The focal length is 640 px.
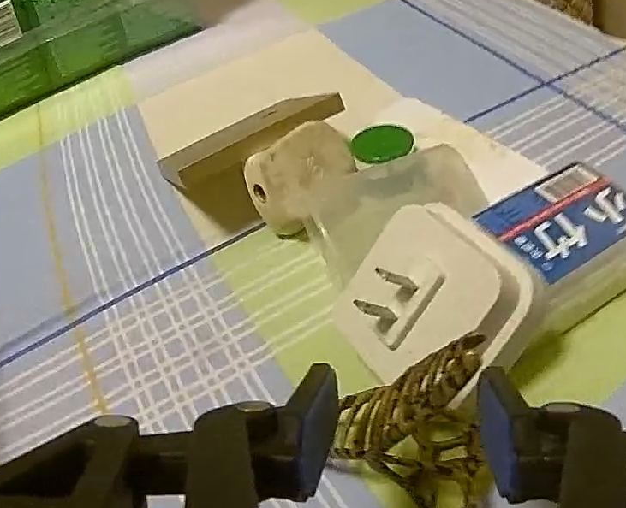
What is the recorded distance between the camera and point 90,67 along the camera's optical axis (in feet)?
1.540

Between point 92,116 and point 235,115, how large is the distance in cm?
11.8

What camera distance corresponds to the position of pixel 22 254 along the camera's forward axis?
1.111 feet

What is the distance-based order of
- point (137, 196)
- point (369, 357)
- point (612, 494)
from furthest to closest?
point (137, 196) → point (369, 357) → point (612, 494)

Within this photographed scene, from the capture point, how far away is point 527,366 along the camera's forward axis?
0.752ft

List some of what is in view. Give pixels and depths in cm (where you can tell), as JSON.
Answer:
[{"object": "green cap", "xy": [384, 148], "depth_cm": 29.4}, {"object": "white plug adapter", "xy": [431, 291], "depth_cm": 20.3}, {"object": "grey open box", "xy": [247, 148], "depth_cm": 29.2}, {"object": "blue label", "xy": [576, 238], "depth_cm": 22.8}, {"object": "patterned yellow-black clip", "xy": [418, 434]}]

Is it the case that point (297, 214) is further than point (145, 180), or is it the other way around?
point (145, 180)

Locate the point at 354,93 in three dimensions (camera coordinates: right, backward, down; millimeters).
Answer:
(25, -387, -99)

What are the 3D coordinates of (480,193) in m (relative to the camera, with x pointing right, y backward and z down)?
(0.075, -0.278, -0.027)

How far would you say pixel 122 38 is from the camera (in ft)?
1.524

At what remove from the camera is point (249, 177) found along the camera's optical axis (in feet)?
0.963

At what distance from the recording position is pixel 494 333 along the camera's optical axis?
19.6 cm

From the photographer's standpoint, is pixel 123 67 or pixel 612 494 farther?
pixel 123 67

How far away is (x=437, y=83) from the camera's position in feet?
1.245

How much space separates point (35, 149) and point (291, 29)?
0.689 feet

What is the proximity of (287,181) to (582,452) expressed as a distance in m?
0.220

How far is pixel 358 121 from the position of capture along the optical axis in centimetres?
36.4

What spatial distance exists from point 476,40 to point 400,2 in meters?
0.090
